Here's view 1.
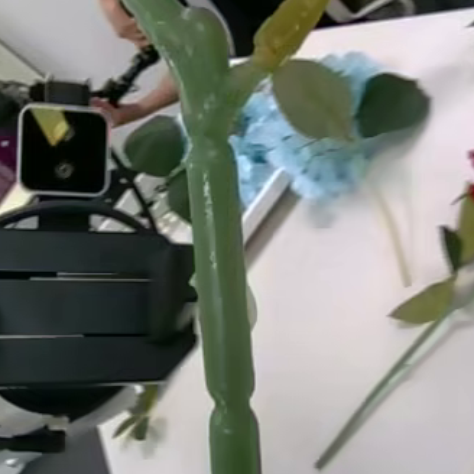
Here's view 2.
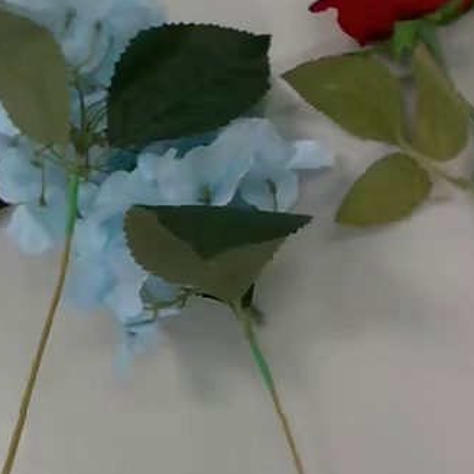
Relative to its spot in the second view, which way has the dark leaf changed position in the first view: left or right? right
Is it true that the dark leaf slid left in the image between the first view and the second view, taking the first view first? yes
